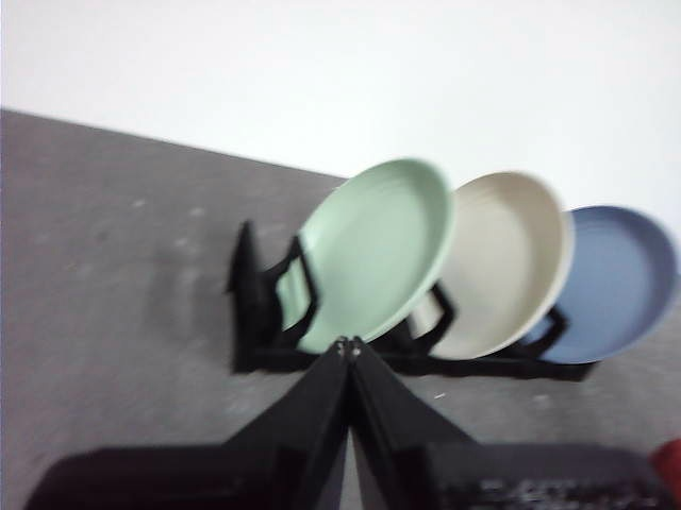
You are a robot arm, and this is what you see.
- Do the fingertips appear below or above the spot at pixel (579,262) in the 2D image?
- below
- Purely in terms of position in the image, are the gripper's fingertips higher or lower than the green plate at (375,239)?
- lower
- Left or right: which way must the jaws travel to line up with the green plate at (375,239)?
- right
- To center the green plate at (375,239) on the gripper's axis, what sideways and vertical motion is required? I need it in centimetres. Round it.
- right 3 centimetres, down 8 centimetres
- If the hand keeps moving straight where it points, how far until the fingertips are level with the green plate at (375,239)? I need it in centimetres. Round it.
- approx. 32 centimetres
